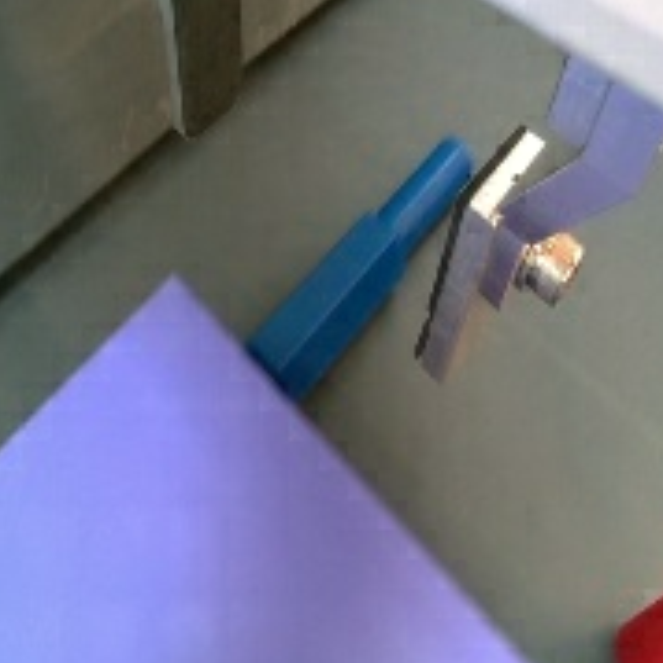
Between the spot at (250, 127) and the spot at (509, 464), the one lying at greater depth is the spot at (250, 127).
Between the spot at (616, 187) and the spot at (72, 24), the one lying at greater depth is the spot at (72, 24).
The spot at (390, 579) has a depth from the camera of 4.2 inches.
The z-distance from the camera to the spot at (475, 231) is 4.5 inches.
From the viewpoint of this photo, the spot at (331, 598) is 4.1 inches away.
